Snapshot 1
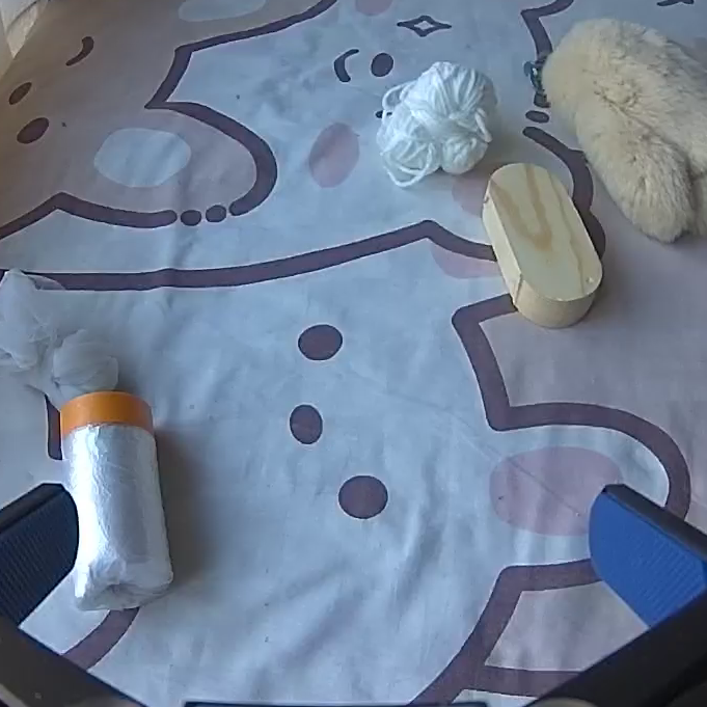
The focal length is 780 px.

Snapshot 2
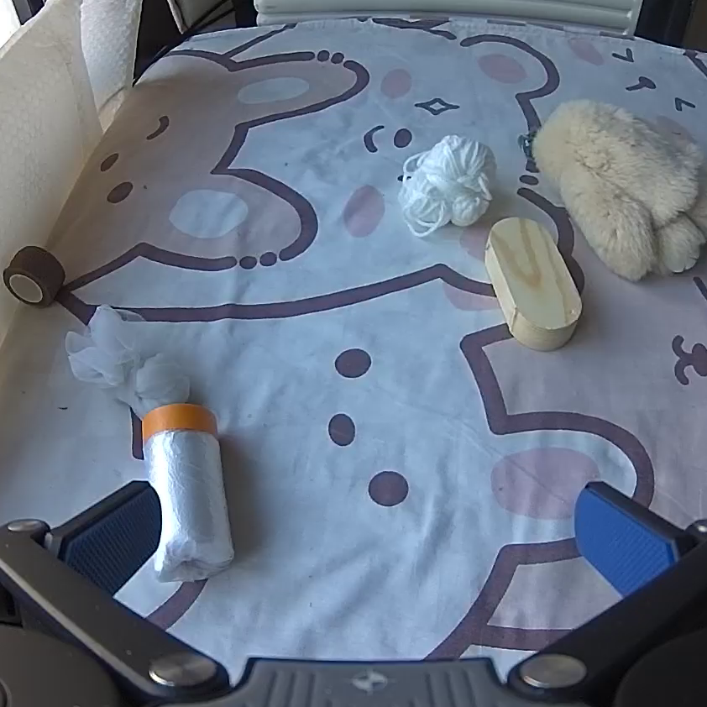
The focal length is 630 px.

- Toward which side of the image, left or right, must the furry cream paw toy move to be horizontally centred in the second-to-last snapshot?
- Left.
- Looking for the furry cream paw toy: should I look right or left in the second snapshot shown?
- Right.
